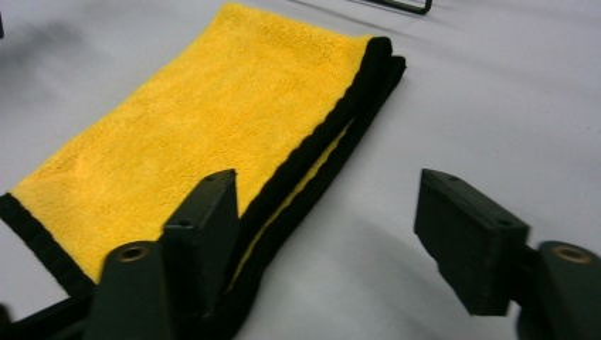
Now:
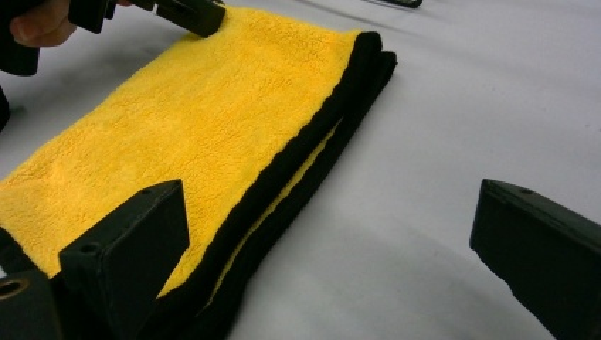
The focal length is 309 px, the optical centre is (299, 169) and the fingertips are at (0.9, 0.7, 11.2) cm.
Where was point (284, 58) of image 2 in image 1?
[298, 61]
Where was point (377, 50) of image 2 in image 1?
[388, 54]
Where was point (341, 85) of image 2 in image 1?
[352, 87]
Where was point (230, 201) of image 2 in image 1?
[248, 195]
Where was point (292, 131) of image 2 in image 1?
[307, 129]
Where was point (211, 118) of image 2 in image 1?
[229, 117]
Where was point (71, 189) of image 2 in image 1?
[96, 182]
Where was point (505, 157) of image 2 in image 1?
[508, 158]
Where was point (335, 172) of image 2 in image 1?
[347, 168]
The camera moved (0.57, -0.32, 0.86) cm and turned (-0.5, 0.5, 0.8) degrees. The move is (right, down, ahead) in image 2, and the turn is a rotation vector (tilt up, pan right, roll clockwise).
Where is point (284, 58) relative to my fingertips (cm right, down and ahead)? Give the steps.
In image 1: (298, 61)
Lens distortion: small
Corrected for the turn = (298, 61) rotated by (0.5, -0.5, -0.8) degrees = (294, 58)
Parallax in x = 294 - 284 = 10 px
Pixels from centre = 294 - 299 = -5 px
Depth = (focal length · move right - pixels from centre · move ahead) / parallax = (309 · 0.57 - (-5) · 0.86) / 10 = (176.13 - (-4.3)) / 10 = 180.43 / 10 = 18.0 cm
Right of the camera = (x - centre x) · depth / focal length = (284 - 299) · 18.0 / 309 = -0.9 cm
Down from the camera = (y - centre y) · depth / focal length = (58 - 169) · 18.0 / 309 = -6.5 cm
Offset = (right, down, depth) - fingertips = (-0.9, -6.5, 18.0) - (0.9, 0.7, 11.2) = (-1.8, -7.2, 6.8) cm
Would closing now pinch that exact spot? no
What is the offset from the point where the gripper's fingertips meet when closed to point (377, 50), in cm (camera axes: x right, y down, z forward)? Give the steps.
In image 1: (388, 54)
Lens distortion: small
Corrected for the turn = (388, 54) rotated by (0.5, -0.5, -0.8) degrees = (384, 50)
Parallax in x = 384 - 377 = 7 px, too small to triangulate
Depth by eye ≈ 16.0 cm
Right of the camera = (x - centre x) · depth / focal length = (377 - 299) · 16.0 / 309 = 4.0 cm
Down from the camera = (y - centre y) · depth / focal length = (50 - 169) · 16.0 / 309 = -6.2 cm
Offset = (right, down, depth) - fingertips = (4.0, -6.2, 16.0) - (0.9, 0.7, 11.2) = (3.1, -6.9, 4.8) cm
Would closing now pinch that exact spot? no
